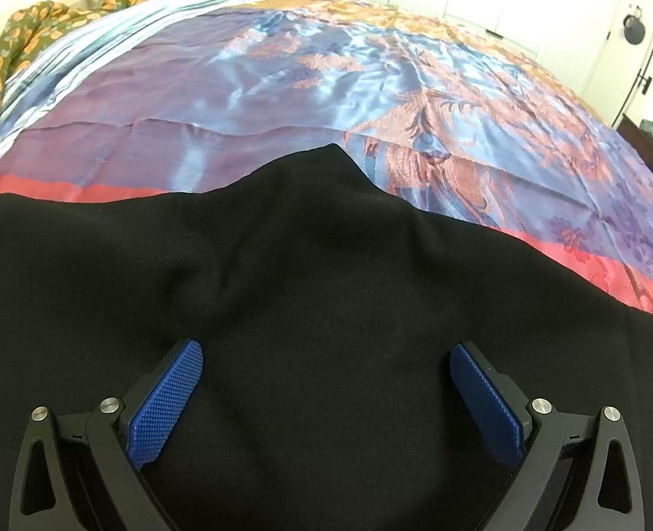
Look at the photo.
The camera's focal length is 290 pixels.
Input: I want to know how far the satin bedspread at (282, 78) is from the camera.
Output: About 23.4 cm.
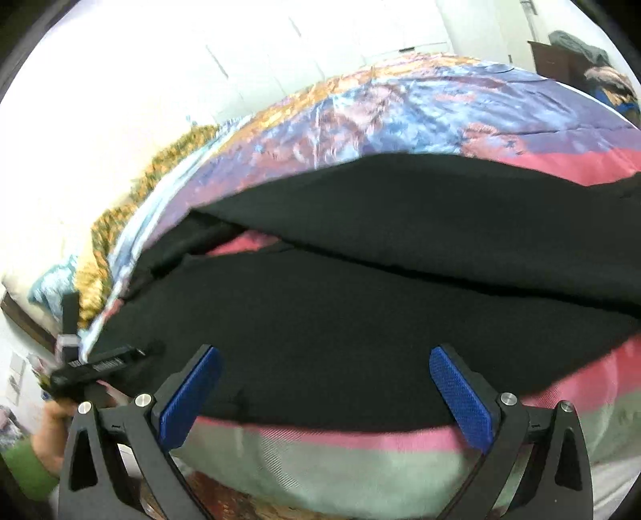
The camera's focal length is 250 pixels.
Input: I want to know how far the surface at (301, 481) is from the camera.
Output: About 10.5 cm.
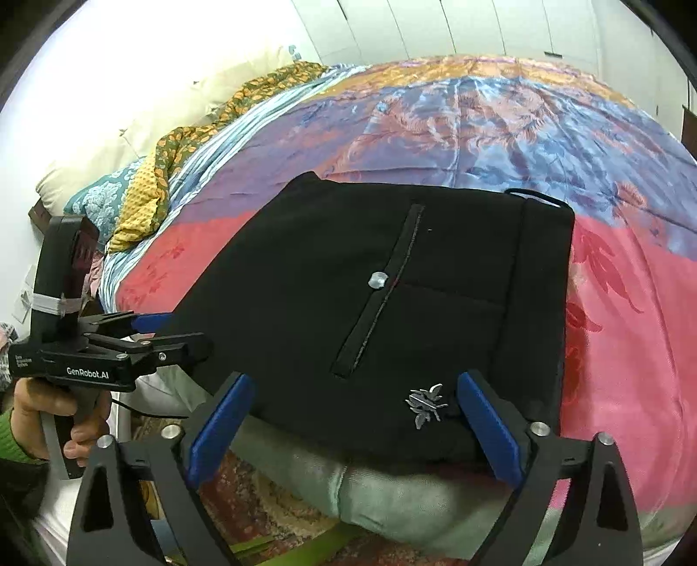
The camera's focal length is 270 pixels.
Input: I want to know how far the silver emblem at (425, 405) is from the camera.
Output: About 10.7 cm.
